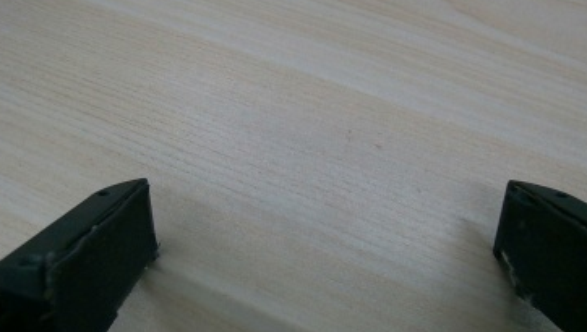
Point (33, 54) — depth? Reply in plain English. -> Point (33, 54) has a depth from the camera of 5.1 inches.
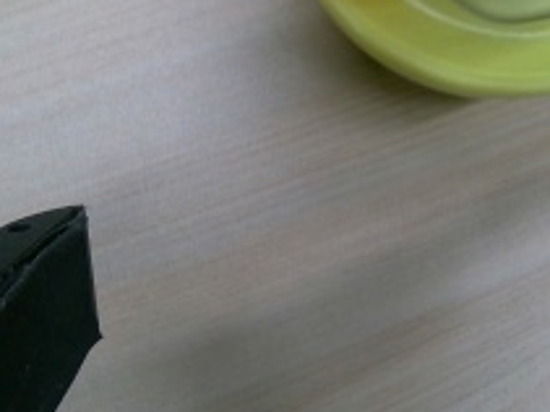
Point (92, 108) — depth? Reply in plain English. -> Point (92, 108) has a depth from the camera of 5.5 inches.
